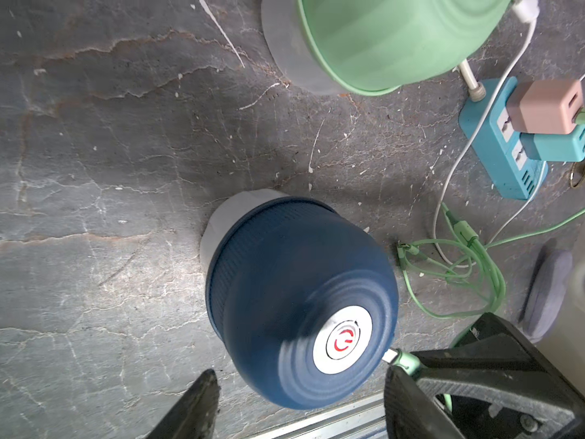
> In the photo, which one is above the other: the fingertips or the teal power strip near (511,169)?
The teal power strip near (511,169)
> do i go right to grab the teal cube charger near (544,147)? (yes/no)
Yes
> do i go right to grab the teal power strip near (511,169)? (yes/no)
Yes
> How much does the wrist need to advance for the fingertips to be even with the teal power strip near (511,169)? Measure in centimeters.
23.6 cm
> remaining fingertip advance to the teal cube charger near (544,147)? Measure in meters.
0.224 m
